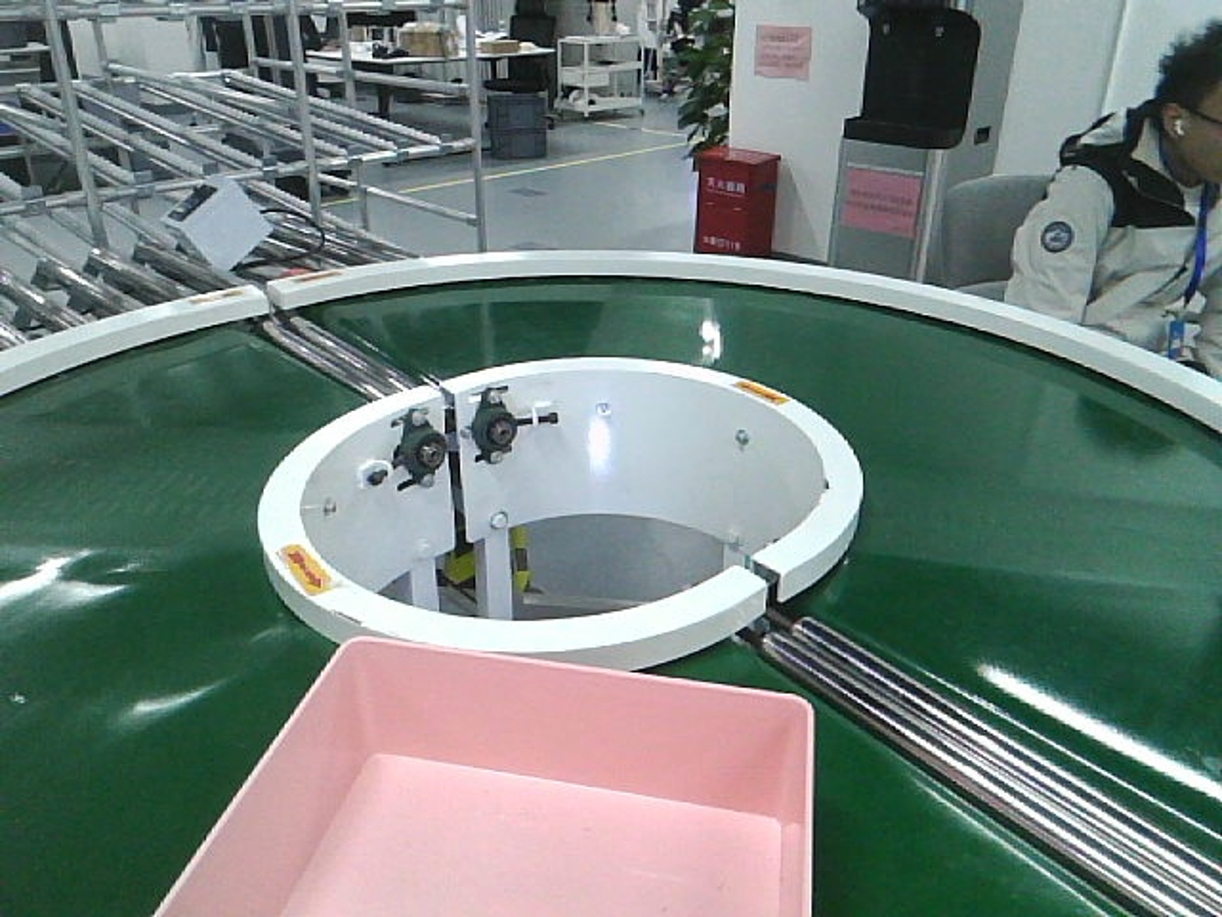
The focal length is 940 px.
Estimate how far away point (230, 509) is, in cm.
102.6
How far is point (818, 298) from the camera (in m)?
1.66
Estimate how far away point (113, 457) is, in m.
1.13
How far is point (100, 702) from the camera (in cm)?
75.8
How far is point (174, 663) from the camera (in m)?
0.80
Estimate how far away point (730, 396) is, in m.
1.21
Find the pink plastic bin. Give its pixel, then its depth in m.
(394, 761), 0.690 m
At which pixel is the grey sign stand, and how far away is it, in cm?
(890, 193), 331.4 cm
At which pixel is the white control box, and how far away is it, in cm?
(218, 216), 192.2 cm
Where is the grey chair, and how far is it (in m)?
(982, 214), 2.229 m
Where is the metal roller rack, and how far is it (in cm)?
(308, 109), 235.0 cm
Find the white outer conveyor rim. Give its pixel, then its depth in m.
(1180, 381), 1.232 m
